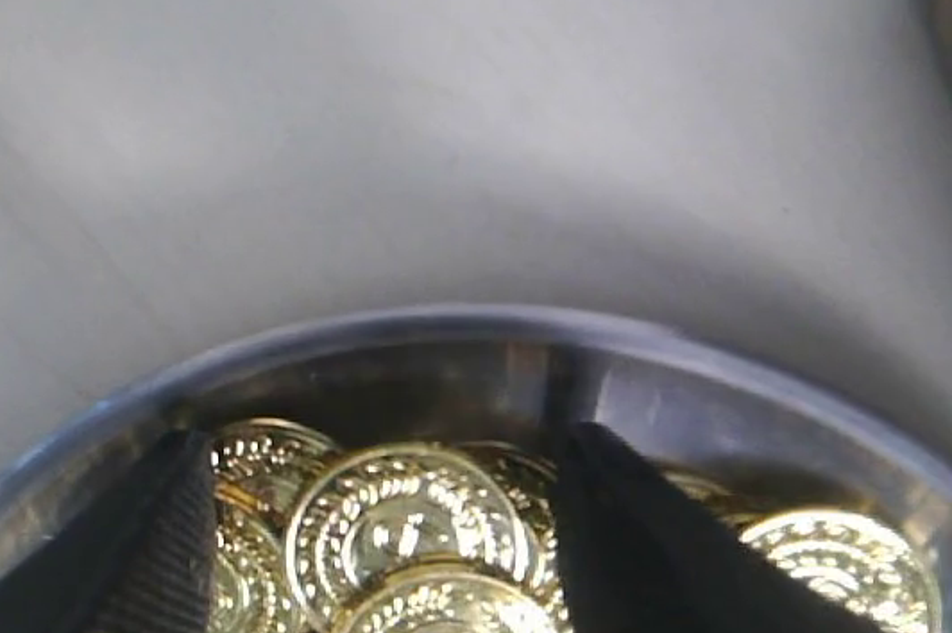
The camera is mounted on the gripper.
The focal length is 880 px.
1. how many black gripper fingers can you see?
Two
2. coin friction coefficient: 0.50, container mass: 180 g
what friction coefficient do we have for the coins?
The coins' friction coefficient is 0.50.
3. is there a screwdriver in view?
No, there's no screwdriver in view.
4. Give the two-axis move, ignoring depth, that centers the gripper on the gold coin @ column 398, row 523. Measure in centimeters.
0.1 cm to the right; 0.4 cm down
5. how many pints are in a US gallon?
8 pints
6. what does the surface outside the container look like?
Plain, smooth and light grey
